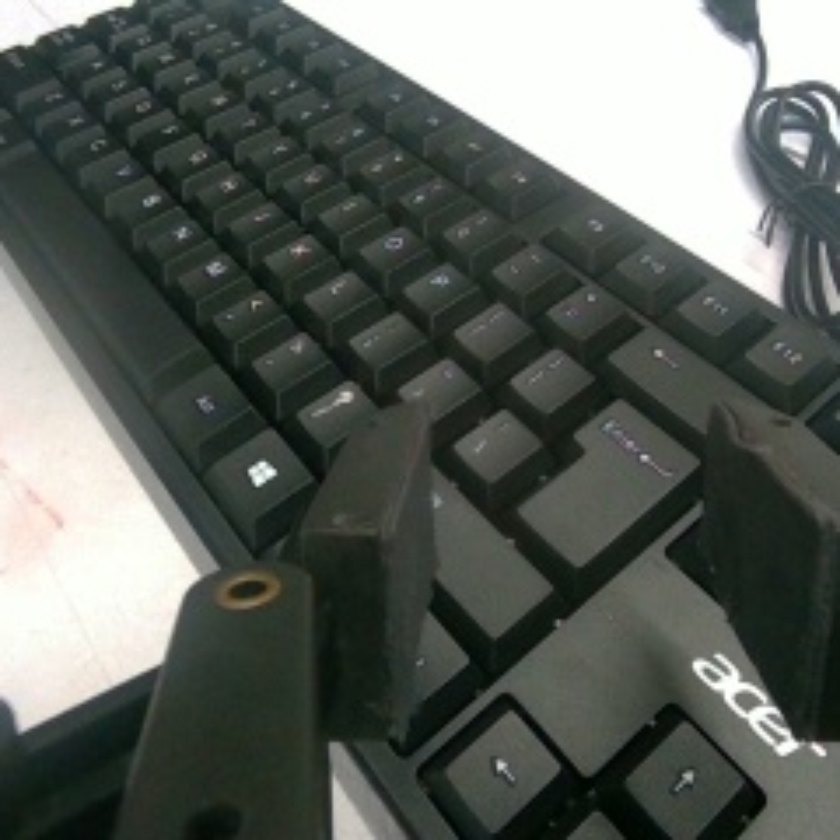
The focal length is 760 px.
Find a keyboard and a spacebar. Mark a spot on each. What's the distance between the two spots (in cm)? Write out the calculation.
Keyboard: at (306, 257), depth ≈ 18.7 cm
Spacebar: at (162, 358), depth ≈ 17.0 cm
Offset across the image ≈ 3.8 cm
Depth offset = 18.7 − 17.0 = 1.7 cm
Total distance = √(offset across the image² + depth offset²) = √(3.8² + 1.7²) = 4.2 cm
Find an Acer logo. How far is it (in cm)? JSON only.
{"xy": [747, 701], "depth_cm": 12.2}
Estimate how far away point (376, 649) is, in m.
0.075
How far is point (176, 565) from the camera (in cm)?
15.9
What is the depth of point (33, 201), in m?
0.210
